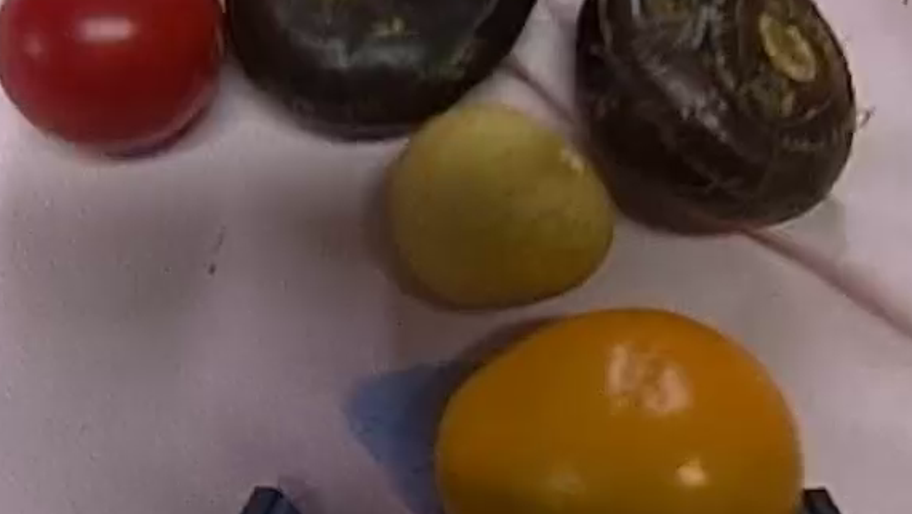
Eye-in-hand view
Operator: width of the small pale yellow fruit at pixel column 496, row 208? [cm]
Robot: About 2.8 centimeters.
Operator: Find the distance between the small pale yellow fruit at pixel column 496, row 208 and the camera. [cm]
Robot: About 11.6 centimeters.
